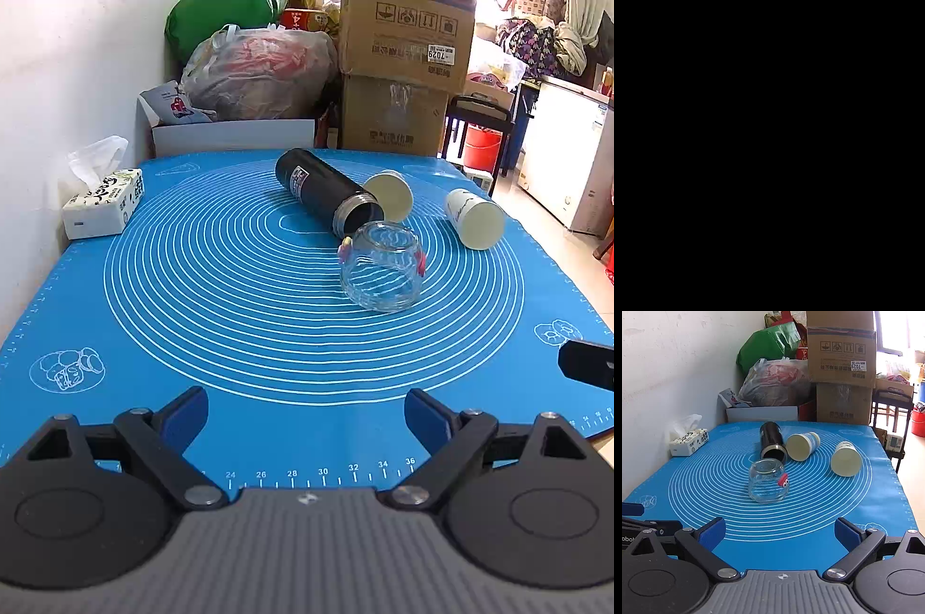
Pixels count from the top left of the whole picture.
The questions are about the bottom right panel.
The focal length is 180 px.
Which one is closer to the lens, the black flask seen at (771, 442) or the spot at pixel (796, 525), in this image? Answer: the spot at pixel (796, 525)
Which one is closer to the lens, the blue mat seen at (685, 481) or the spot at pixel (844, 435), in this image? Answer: the blue mat seen at (685, 481)
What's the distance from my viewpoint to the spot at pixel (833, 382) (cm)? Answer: approximately 63.4 cm
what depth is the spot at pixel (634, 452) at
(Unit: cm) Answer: approximately 44.3 cm
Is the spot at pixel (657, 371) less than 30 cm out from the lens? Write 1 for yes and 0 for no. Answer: 0
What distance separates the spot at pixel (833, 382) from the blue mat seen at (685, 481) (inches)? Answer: approximately 24.0 in
